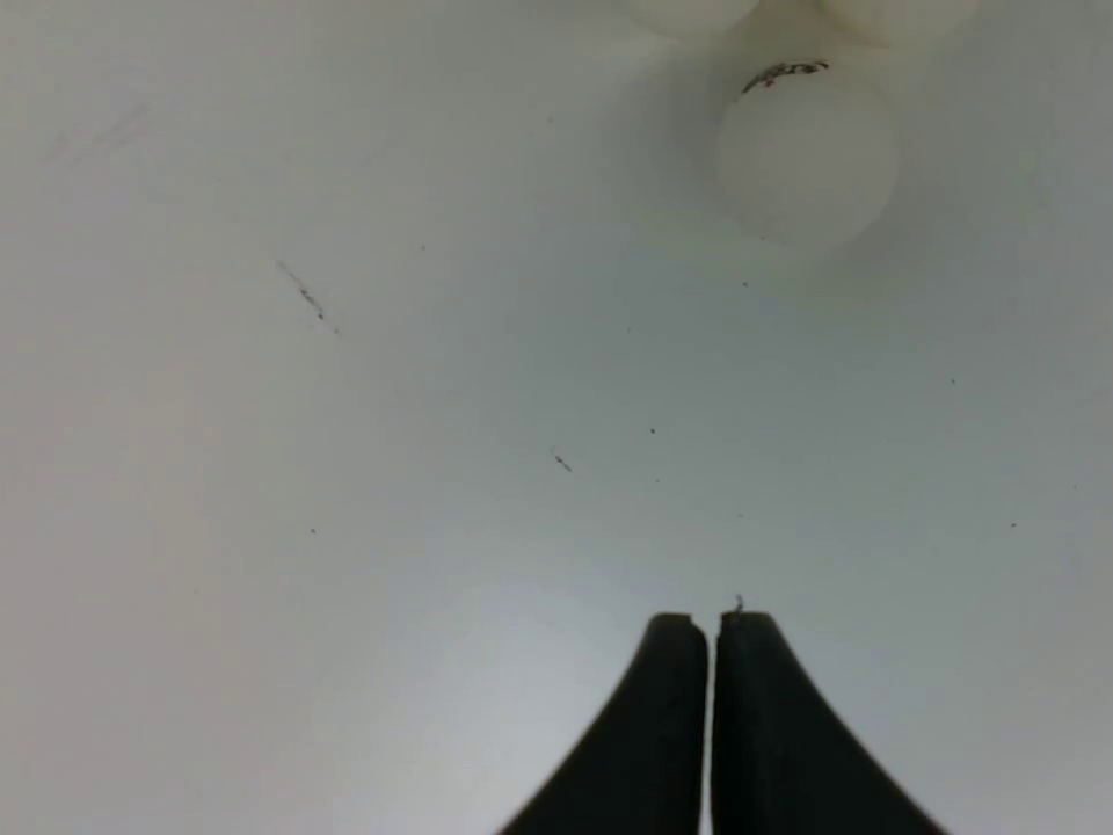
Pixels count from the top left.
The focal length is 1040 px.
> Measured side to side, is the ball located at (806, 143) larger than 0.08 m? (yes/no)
no
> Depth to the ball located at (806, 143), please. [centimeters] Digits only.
21.5
